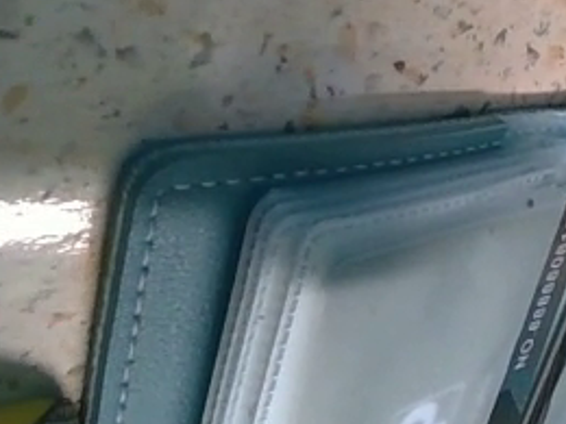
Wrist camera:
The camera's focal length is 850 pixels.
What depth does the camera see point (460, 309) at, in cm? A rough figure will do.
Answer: That's 11 cm.
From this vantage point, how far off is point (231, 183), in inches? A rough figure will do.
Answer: Its depth is about 4 in.
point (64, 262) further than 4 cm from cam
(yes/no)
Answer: yes
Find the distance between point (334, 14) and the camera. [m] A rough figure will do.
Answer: Looks like 0.09 m.
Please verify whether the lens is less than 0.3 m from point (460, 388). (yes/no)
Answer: yes
